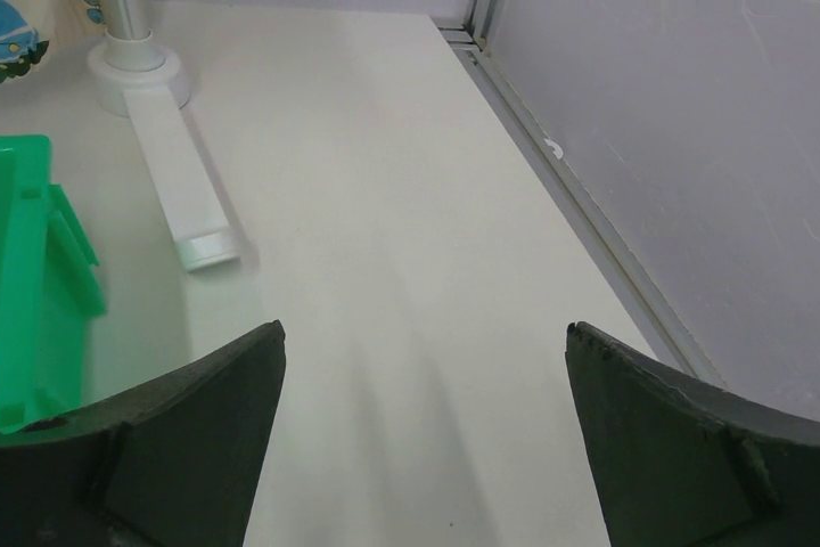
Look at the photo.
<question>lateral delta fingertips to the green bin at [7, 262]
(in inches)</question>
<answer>I'd say 5.5 inches left.</answer>
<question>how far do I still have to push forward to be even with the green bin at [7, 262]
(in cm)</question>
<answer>That'd be 2.4 centimeters.</answer>
